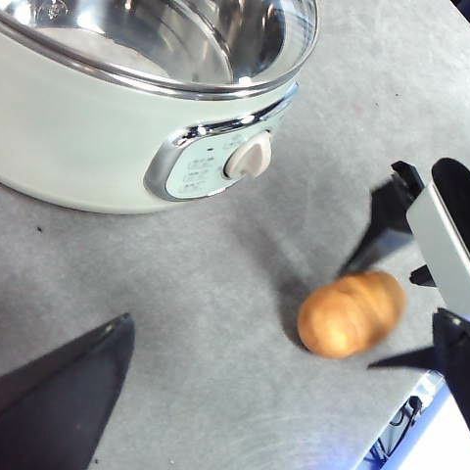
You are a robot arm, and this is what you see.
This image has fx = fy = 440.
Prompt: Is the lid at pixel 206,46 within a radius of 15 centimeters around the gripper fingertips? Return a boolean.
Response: false

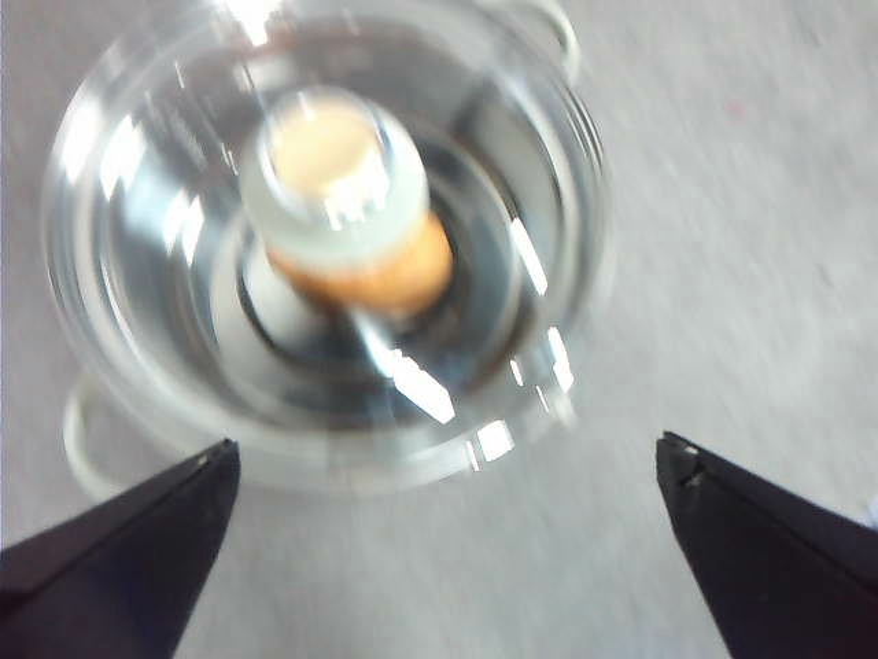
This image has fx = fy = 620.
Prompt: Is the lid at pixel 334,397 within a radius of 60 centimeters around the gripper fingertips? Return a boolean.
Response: true

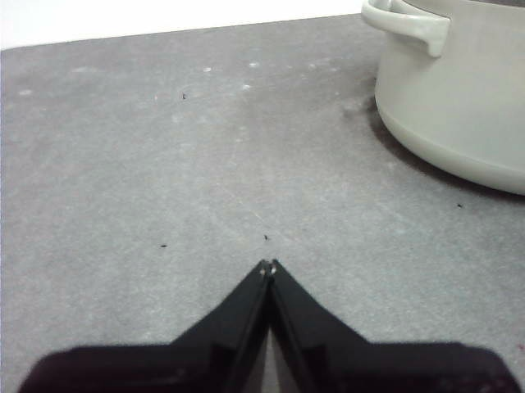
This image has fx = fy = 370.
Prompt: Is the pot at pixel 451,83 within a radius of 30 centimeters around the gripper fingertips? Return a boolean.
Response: true

